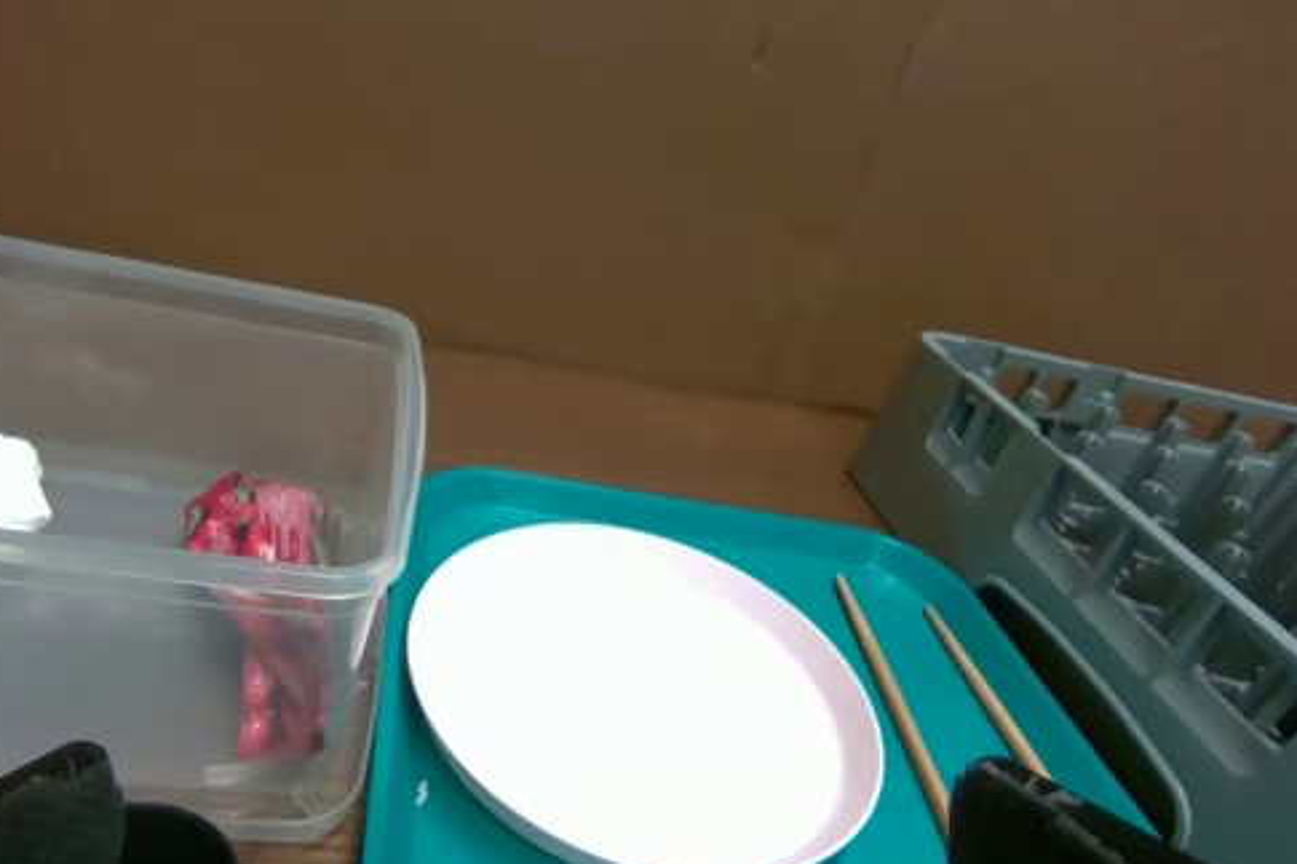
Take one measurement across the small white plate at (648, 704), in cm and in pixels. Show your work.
Physical size ≈ 18.1 cm
Opposite edges: (414, 606), (867, 812)
Apparent size = √((867 − 414)² + (812 − 606)²) = 498 px
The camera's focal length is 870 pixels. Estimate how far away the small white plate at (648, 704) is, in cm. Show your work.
Depth = focal length × physical size / apparent size = 870 × 18.1 / 498 = 31.6 cm
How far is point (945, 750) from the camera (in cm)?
36.6
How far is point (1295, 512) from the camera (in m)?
0.567
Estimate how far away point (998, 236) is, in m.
0.619
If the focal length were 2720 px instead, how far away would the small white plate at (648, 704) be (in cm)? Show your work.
Depth = focal length × physical size / apparent size = 2720 × 18.1 / 498 = 98.9 cm
